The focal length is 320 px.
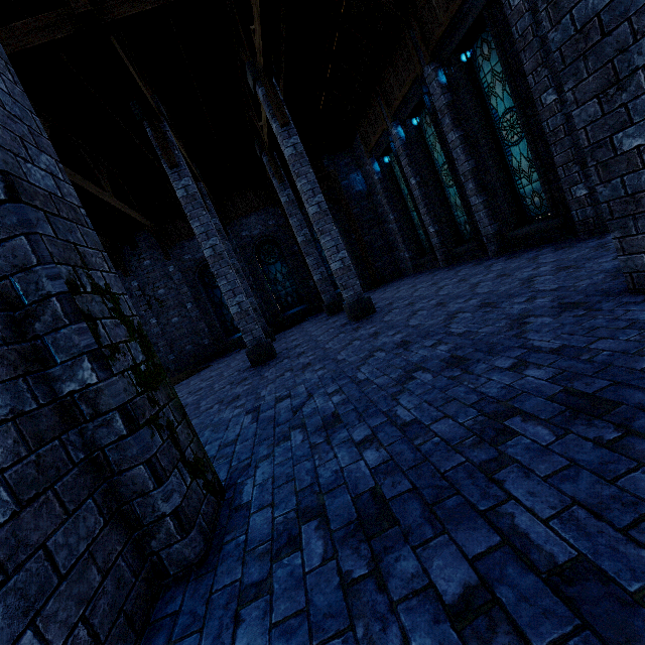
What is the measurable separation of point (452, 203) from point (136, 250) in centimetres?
1403

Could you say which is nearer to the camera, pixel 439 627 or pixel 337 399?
pixel 439 627

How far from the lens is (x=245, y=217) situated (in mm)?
15938

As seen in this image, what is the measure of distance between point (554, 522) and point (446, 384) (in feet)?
5.60

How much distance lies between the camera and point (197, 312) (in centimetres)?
1584

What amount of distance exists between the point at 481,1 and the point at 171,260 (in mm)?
14253

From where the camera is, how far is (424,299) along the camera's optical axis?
7.83 meters

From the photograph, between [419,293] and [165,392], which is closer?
[165,392]

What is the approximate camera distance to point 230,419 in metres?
5.09

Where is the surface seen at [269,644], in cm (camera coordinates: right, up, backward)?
(-23, -141, -142)

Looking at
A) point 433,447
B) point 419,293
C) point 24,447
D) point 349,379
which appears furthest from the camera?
point 419,293

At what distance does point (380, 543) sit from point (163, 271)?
16415mm

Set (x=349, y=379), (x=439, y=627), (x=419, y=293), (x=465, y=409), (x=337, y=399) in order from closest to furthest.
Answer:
(x=439, y=627)
(x=465, y=409)
(x=337, y=399)
(x=349, y=379)
(x=419, y=293)

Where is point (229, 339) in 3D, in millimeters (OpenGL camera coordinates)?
(-4670, -833, -16156)

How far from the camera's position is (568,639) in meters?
1.03

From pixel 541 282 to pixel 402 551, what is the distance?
4.93 metres

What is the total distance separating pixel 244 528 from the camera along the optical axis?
2268 mm

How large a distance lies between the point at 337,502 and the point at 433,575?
82 centimetres

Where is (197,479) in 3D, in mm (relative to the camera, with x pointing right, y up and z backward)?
(-951, -1188, -2445)

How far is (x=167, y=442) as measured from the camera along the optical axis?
89.0 inches

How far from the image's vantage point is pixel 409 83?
33.1 feet

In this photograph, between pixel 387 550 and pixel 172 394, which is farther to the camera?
pixel 172 394

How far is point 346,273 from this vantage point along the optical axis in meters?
8.97
